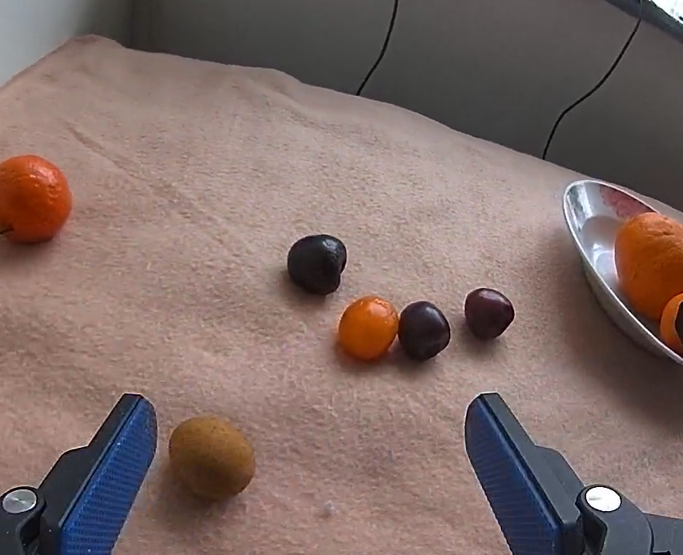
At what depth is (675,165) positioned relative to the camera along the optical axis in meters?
0.563

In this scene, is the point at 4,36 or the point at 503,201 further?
the point at 503,201

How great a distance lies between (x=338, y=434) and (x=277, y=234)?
107mm

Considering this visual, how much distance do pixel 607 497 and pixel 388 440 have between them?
107mm

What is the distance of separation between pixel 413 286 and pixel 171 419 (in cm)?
13.4

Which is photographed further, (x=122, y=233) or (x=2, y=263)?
(x=122, y=233)

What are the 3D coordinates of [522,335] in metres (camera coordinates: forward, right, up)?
(0.239, 0.093, -0.030)

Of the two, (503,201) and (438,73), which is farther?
(438,73)

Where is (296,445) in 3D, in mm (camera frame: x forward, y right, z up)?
(162, -15, -58)

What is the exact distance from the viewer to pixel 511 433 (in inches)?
3.82

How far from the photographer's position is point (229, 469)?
13.2 cm

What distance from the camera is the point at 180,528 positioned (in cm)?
12.9

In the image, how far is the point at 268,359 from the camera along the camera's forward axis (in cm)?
18.6

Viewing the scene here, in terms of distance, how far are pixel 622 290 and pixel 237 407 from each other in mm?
247

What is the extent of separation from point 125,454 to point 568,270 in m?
0.281

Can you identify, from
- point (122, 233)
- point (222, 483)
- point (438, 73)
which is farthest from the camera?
point (438, 73)

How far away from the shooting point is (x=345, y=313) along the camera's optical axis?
199mm

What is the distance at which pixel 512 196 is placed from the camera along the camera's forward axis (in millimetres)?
336

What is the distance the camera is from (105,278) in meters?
0.187

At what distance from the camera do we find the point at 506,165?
0.373 metres

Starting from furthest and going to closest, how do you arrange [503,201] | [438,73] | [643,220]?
1. [438,73]
2. [503,201]
3. [643,220]

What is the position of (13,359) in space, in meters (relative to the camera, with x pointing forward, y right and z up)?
(0.148, -0.118, -0.030)

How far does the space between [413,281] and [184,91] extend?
20.5 centimetres
